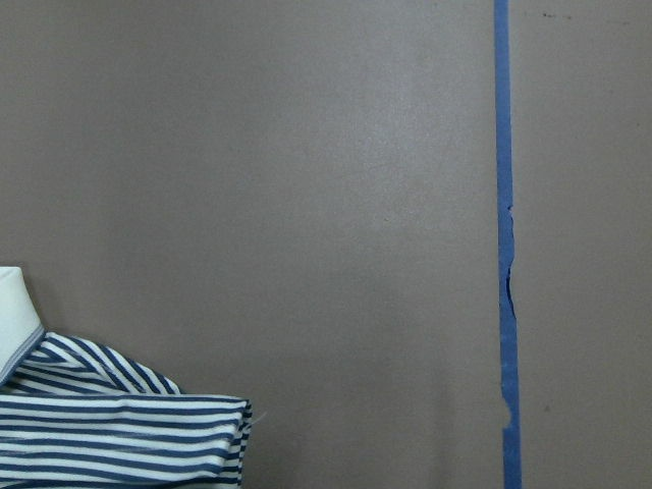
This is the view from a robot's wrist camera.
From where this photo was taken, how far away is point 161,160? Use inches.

11.6 in

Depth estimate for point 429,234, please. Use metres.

0.293 m

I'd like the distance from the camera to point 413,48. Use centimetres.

32.5 cm

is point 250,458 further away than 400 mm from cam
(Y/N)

N

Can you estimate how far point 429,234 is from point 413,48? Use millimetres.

133 mm

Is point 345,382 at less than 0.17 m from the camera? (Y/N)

N

